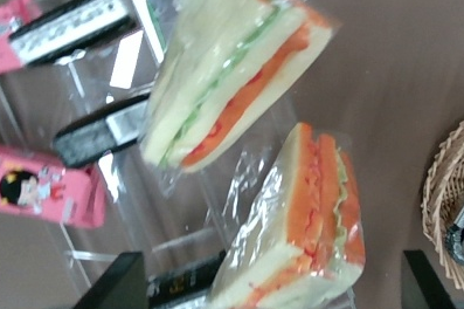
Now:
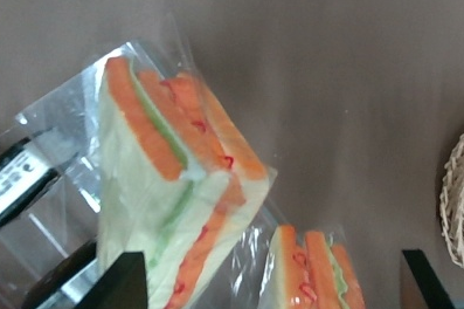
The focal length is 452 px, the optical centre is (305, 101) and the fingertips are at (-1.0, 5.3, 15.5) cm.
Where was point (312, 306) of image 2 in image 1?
[317, 180]
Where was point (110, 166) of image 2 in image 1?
[199, 3]
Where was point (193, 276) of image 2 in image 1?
[231, 121]
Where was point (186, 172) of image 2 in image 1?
[276, 1]
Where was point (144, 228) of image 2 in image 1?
[224, 43]
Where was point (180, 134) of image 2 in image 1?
out of view
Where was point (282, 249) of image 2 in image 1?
[299, 137]
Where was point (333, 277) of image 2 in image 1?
[337, 170]
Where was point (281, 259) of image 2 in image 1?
[297, 142]
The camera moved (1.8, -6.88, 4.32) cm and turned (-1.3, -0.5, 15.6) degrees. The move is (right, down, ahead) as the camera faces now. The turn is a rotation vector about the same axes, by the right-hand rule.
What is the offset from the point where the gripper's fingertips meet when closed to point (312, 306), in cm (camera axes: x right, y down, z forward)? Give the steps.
Match in image 1: (317, 180)
Lens distortion: small
Without the rotation = (317, 180) rotated by (1.3, 0.5, -15.6) degrees = (340, 163)
Parallax in y = 163 - 306 = -143 px
Pixels from centre = 163 - 101 = 62 px
Depth = (focal length * move down - pixels from centre * move ahead) / parallax = (452 * (-6.88) - 62 * 4.32) / (-143) = (-3109.76 - 267.84) / (-143) = -3377.6 / (-143) = 23.6 cm
Right of the camera = (x - centre x) * depth / focal length = (312 - 305) * 23.6 / 452 = 0.4 cm
Down from the camera = (y - centre y) * depth / focal length = (306 - 101) * 23.6 / 452 = 10.7 cm
Offset = (right, down, depth) - fingertips = (0.4, 10.7, 23.6) - (-1.0, 5.3, 15.5) = (1.4, 5.4, 8.1) cm
If I closed now, would that point be between the fingertips? no
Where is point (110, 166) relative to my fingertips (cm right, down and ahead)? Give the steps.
Match in image 1: (199, 3)
Lens distortion: small
Without the rotation = (199, 3) rotated by (1.3, 0.5, -15.6) degrees = (179, 24)
Parallax in y = 24 - 166 = -142 px
Pixels from centre = 24 - 101 = -77 px
Depth = (focal length * move down - pixels from centre * move ahead) / parallax = (452 * (-6.88) - (-77) * 4.32) / (-142) = (-3109.76 - (-332.64)) / (-142) = -2777.12 / (-142) = 19.6 cm
Right of the camera = (x - centre x) * depth / focal length = (110 - 305) * 19.6 / 452 = -8.5 cm
Down from the camera = (y - centre y) * depth / focal length = (166 - 101) * 19.6 / 452 = 2.8 cm
Offset = (right, down, depth) - fingertips = (-8.5, 2.8, 19.6) - (-1.0, 5.3, 15.5) = (-7.5, -2.5, 4.1) cm
If I closed now, would that point be between the fingertips? no
